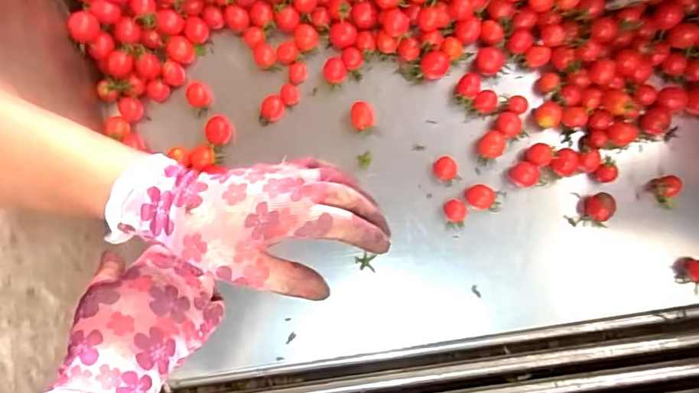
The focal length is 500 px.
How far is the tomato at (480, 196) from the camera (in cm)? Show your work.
Endpoints: (463, 196), (497, 196)
Real span ~ 3.8 cm
Apparent span = 497 - 463 = 34 px
Depth = focal length * real span / apparent span = 500 * 3.8 / 34 = 55.9 cm
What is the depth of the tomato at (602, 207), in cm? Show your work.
Endpoints: (585, 207), (616, 207)
Real span ~ 3.5 cm
Apparent span = 616 - 585 = 31 px
Depth = focal length * real span / apparent span = 500 * 3.5 / 31 = 56.5 cm
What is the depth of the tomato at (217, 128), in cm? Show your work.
Endpoints: (219, 114), (219, 146)
Real span ~ 3.6 cm
Apparent span = 146 - 114 = 32 px
Depth = focal length * real span / apparent span = 500 * 3.6 / 32 = 56.2 cm
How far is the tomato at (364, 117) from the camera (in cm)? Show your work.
Endpoints: (362, 100), (362, 130)
Real span ~ 3.5 cm
Apparent span = 130 - 100 = 30 px
Depth = focal length * real span / apparent span = 500 * 3.5 / 30 = 58.3 cm
